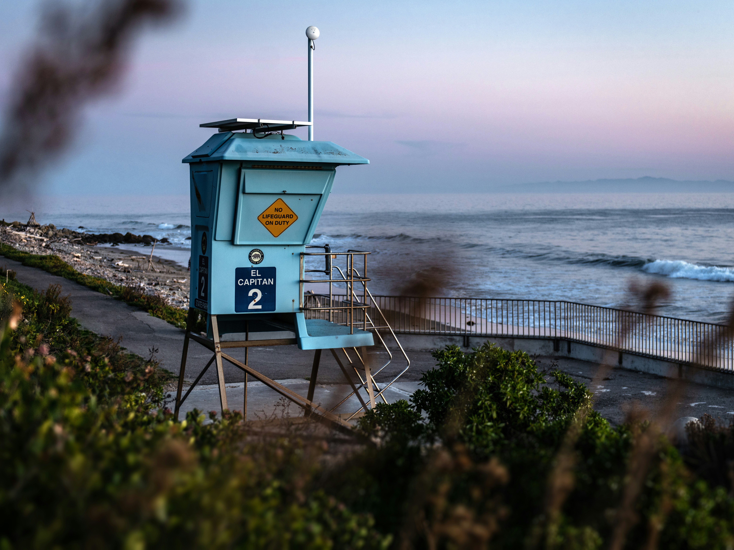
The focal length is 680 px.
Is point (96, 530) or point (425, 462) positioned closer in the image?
point (96, 530)

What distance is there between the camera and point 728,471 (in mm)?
4760

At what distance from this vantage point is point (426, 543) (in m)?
4.01

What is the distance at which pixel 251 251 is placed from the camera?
9624 millimetres

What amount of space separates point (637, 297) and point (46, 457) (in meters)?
2.73

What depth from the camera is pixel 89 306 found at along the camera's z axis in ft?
74.8

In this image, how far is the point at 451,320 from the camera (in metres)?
26.1

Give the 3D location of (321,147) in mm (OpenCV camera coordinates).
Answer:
(-647, -1806, 9552)

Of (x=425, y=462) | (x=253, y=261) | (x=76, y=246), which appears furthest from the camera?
(x=76, y=246)

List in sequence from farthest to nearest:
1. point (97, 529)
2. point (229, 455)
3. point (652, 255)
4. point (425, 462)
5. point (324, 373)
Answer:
point (652, 255) > point (324, 373) > point (425, 462) > point (229, 455) > point (97, 529)

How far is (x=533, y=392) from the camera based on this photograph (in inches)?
570

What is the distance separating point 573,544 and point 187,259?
2198 inches

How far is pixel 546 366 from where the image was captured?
701 inches

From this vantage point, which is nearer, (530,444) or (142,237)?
(530,444)

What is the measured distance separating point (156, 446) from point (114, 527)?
3.57 ft

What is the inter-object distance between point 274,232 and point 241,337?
8515 millimetres

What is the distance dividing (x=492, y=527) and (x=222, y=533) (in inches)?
45.4

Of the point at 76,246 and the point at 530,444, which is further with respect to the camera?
the point at 76,246

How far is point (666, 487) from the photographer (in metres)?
3.54

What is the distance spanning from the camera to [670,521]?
145 inches

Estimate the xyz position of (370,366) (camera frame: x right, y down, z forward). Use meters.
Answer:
(0.09, 2.20, 16.33)

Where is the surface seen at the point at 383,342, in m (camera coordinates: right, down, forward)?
(0.37, 1.47, 14.72)

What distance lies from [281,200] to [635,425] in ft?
19.0
